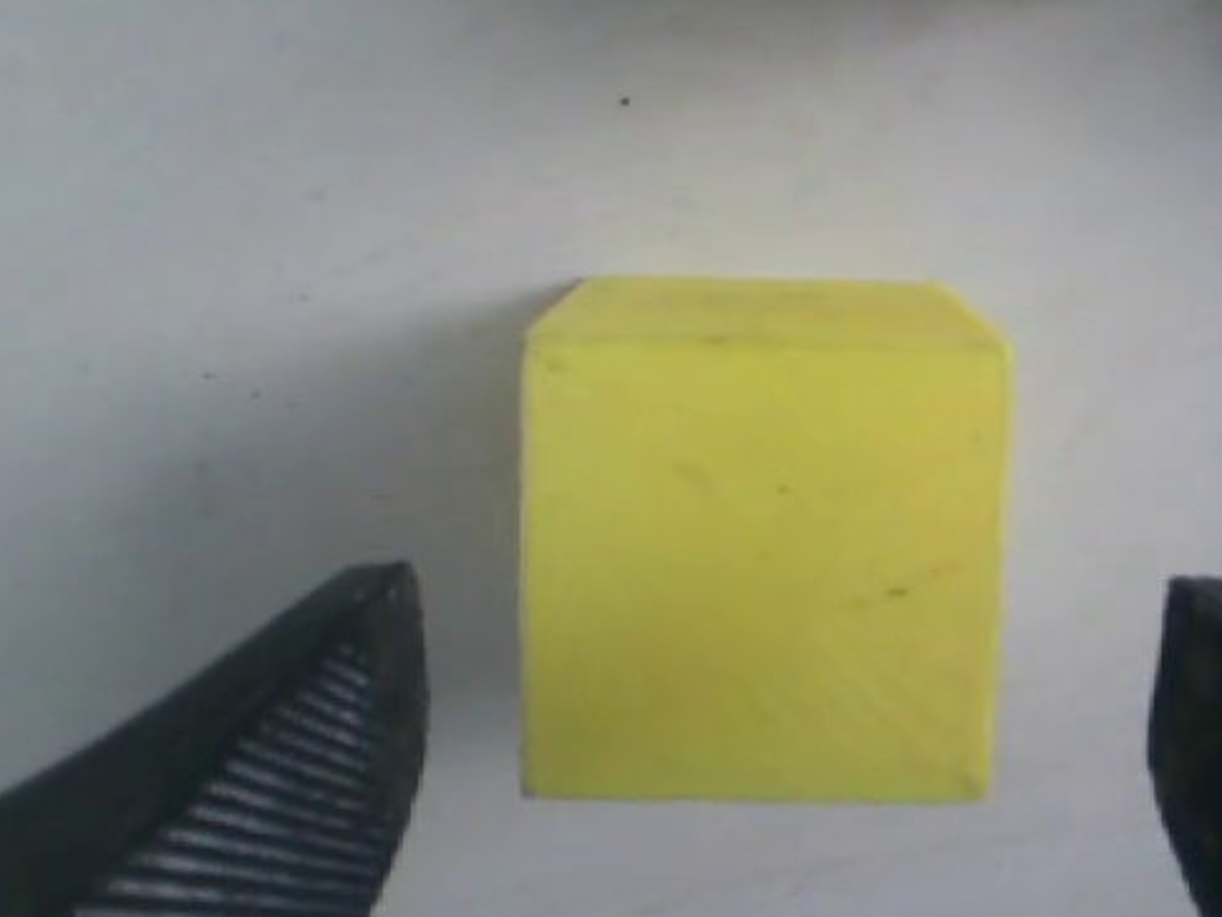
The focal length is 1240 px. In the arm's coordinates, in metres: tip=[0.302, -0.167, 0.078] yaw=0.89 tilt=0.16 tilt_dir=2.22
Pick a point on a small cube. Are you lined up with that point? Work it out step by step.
Small cube: at (769, 462)
Spot straight below the gripper: (795, 573)
Offset right in the image: about -0.002 m
Offset up in the image: about 0.012 m
Image right, in the arm's axes = (cos(yaw), sin(yaw)) = (cos(0.89), sin(0.89)) = (0.629, 0.777)
Image up, in the arm's axes = (-sin(yaw), cos(yaw)) = (-0.777, 0.629)
Move = offset right * image right + offset up * image up = -0.002 * (0.629, 0.777) + 0.012 * (-0.777, 0.629) = (-0.011, 0.006) m
Goal = tip + move = (0.302, -0.167) + (-0.011, 0.006) = (0.291, -0.161) m
Distance to move = sqrt((-0.011)^2 + 0.006^2) = 0.013 m
Lined up (within 0.02 m)? 0.013 < 0.02, so yes
